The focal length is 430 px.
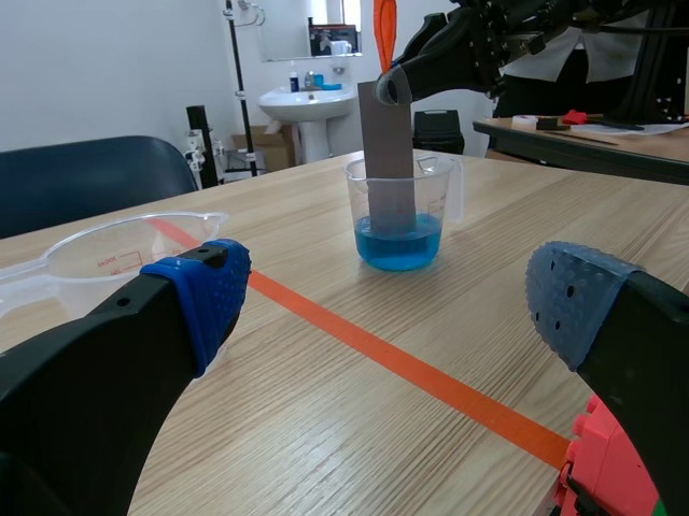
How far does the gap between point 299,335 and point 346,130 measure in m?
2.603

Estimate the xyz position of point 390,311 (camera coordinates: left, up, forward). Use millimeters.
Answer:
(-31, -34, 318)

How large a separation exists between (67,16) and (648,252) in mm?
2305

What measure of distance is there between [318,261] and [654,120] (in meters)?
1.037

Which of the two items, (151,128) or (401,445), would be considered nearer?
(401,445)

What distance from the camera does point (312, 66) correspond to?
2612 mm

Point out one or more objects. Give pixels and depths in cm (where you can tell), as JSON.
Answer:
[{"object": "beaker", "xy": [401, 210]}, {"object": "plate", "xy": [387, 152], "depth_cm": 35.3}]

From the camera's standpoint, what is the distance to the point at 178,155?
2.394 ft

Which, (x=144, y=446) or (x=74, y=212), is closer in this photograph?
(x=144, y=446)

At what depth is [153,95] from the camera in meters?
2.098

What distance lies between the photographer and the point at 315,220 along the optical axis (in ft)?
1.663

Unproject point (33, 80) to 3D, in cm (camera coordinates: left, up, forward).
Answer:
(134.3, 79.6, 179.1)

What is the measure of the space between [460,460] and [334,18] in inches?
115.39

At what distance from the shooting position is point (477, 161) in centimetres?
75.2

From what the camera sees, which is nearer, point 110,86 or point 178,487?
point 178,487

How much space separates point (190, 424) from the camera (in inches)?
8.82

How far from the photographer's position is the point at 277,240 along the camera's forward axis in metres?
0.458

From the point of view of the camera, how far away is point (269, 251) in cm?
43.1
